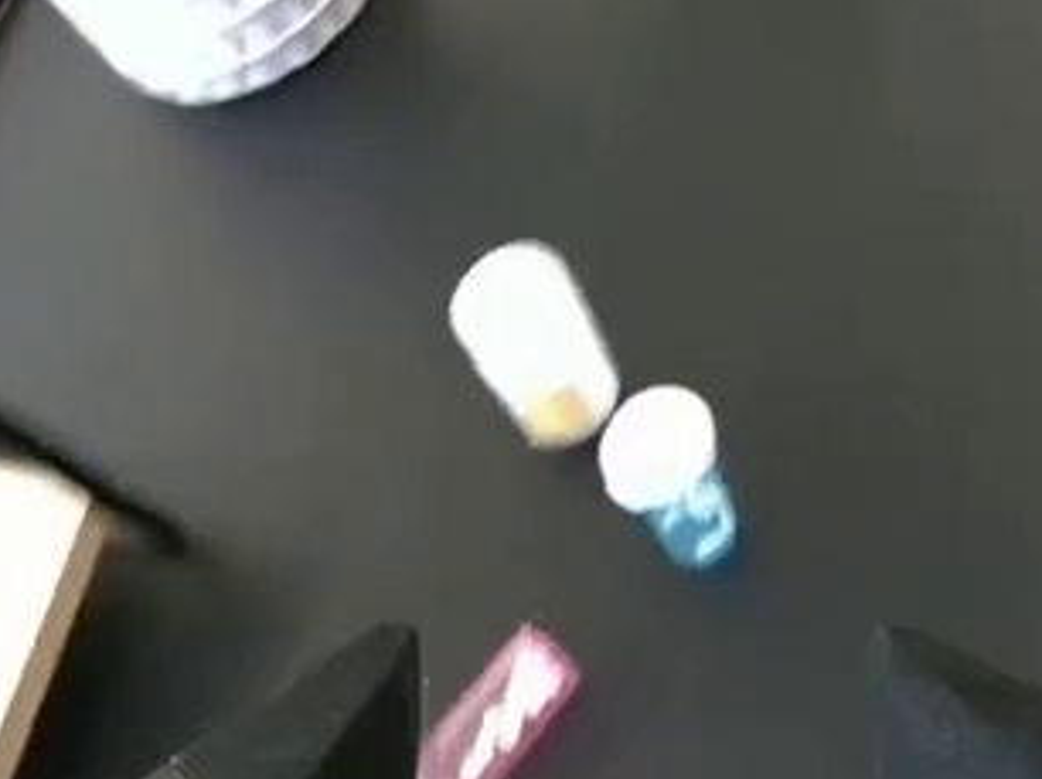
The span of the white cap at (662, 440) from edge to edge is 30 mm.
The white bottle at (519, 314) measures 33 mm across.
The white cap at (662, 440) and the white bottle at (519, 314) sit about 55 mm from each other.
